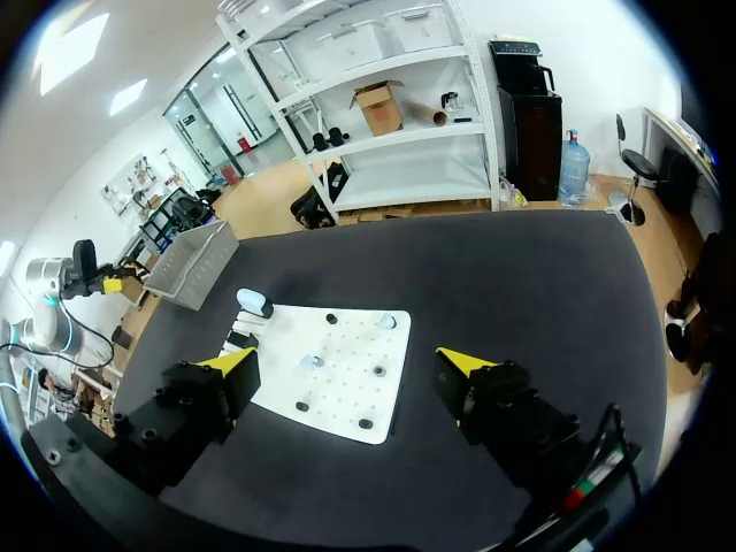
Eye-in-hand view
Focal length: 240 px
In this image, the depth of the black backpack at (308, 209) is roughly 70.6 inches.
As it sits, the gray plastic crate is 3.1 inches tall.
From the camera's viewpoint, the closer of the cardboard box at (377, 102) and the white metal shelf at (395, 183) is the cardboard box.
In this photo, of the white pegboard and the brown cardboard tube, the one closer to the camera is the white pegboard.
